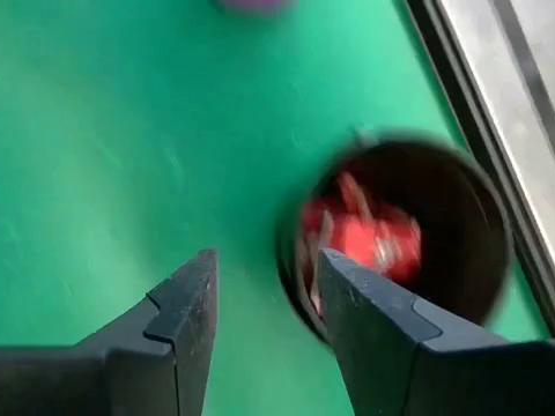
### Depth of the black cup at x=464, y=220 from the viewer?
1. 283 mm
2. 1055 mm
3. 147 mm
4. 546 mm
1

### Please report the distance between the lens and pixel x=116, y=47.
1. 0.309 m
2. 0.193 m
1

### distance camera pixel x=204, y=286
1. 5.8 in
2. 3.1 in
2

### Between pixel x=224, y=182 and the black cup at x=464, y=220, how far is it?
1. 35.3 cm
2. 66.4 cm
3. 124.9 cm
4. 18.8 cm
4

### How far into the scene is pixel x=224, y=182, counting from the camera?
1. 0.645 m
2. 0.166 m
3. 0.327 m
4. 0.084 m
3

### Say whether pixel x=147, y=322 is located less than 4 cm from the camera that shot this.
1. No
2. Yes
1

